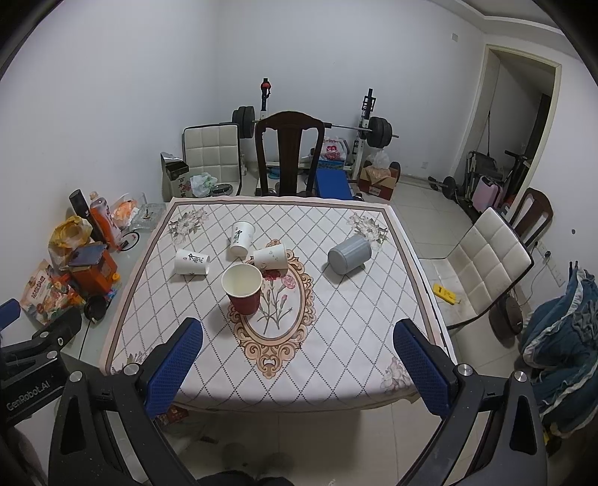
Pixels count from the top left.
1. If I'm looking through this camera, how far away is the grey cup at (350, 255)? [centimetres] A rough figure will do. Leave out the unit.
59
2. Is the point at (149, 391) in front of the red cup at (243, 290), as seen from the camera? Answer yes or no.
yes
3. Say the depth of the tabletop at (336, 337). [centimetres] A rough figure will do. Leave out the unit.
50
